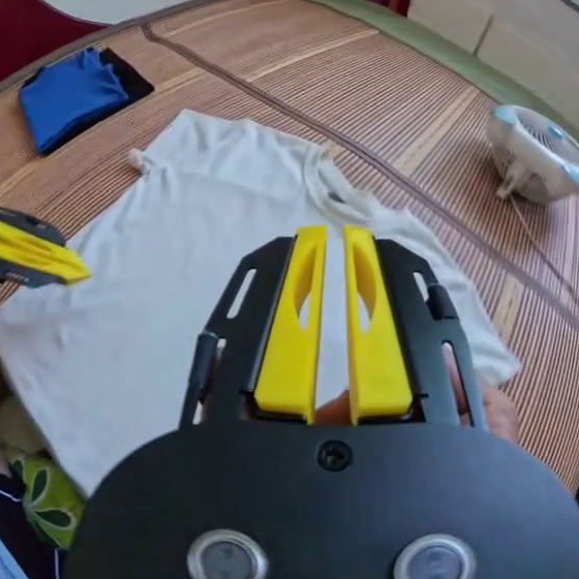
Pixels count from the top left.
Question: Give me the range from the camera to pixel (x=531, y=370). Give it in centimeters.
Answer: About 42.4 centimeters.

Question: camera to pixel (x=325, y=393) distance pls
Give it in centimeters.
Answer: 40.8 centimeters or so.

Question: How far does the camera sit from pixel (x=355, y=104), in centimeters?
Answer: About 66.3 centimeters.

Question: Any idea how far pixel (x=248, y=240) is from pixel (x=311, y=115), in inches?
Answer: The distance is about 15.4 inches.

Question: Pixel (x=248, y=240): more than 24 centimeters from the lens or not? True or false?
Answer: True.

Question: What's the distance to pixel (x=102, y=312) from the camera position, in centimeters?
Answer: Roughly 43.3 centimeters.

